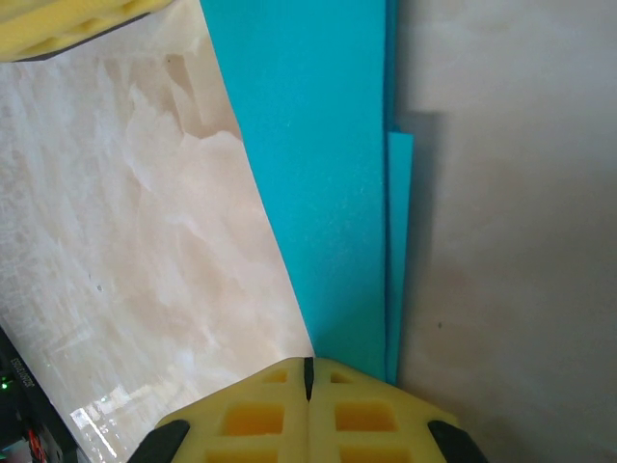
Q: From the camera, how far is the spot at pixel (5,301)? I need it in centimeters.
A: roughly 33 cm
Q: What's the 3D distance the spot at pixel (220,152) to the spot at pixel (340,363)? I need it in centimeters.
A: roughly 6 cm
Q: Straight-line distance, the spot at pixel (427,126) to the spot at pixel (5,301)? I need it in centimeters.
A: roughly 40 cm
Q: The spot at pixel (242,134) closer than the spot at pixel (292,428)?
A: no
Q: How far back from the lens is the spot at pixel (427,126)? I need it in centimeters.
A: roughly 6 cm
